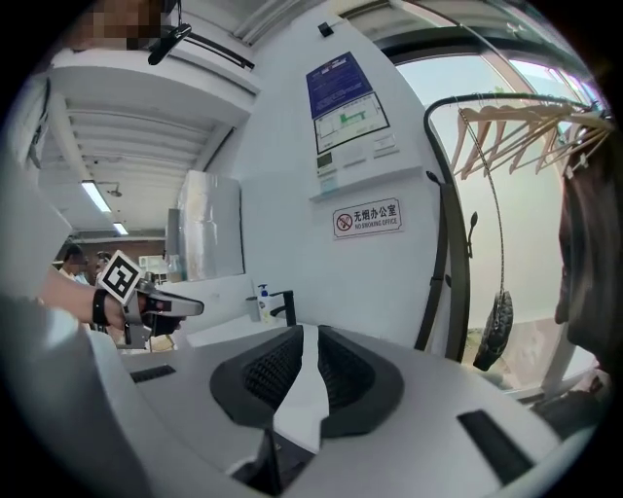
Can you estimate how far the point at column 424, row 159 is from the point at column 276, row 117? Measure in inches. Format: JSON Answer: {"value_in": 37.0}
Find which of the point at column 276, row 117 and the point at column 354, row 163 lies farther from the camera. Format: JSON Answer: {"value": "point at column 276, row 117"}
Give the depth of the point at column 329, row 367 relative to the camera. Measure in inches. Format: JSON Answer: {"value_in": 3.4}
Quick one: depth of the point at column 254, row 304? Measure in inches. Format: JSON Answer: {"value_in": 26.8}
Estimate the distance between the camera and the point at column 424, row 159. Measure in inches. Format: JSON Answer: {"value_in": 13.1}
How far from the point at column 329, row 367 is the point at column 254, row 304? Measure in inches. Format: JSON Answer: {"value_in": 27.2}
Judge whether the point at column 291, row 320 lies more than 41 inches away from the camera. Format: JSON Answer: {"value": false}
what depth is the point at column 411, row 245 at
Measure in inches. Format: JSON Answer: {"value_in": 16.4}
